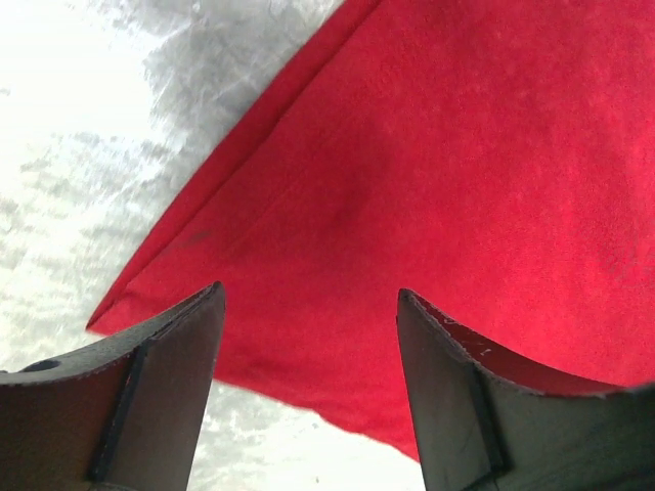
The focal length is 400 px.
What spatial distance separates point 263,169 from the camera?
17.0cm

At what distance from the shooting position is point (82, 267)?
17.6cm

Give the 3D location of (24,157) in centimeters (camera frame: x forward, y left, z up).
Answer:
(14.6, 11.1, 3.4)

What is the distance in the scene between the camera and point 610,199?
0.226m

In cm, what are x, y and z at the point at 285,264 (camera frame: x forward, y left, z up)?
(20.0, 2.0, -0.8)

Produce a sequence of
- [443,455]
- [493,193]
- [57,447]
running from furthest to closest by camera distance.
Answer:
1. [493,193]
2. [443,455]
3. [57,447]

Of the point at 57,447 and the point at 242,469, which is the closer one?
the point at 57,447

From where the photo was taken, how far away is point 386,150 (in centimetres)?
17.8

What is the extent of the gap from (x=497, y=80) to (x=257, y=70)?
0.336ft

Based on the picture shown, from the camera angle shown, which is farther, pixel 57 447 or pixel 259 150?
pixel 259 150

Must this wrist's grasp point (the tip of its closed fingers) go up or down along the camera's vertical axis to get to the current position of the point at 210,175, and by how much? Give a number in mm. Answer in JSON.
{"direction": "up", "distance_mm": 48}

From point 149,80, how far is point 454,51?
0.118 m

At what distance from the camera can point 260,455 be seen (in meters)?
0.293

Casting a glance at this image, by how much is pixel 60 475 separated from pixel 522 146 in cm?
20.8

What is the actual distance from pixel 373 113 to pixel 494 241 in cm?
10.9

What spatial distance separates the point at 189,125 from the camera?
0.153 m

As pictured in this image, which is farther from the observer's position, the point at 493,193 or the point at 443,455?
the point at 493,193

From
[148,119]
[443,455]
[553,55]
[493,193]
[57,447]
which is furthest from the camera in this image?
[493,193]

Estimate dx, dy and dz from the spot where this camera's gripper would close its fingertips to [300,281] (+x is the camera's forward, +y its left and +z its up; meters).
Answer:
(0.060, 0.007, 0.000)

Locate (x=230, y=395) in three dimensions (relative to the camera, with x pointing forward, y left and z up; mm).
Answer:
(247, 59, -91)

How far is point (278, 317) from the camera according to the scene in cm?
22.0

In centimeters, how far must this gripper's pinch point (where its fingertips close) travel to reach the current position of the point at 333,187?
5.7

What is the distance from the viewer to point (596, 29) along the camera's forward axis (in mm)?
168

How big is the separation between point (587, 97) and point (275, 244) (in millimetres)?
162

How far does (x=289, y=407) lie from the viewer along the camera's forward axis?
10.53 inches

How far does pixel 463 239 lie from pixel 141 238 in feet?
0.530

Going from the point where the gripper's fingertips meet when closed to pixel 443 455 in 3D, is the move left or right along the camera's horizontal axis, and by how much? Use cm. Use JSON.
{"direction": "right", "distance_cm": 3.3}
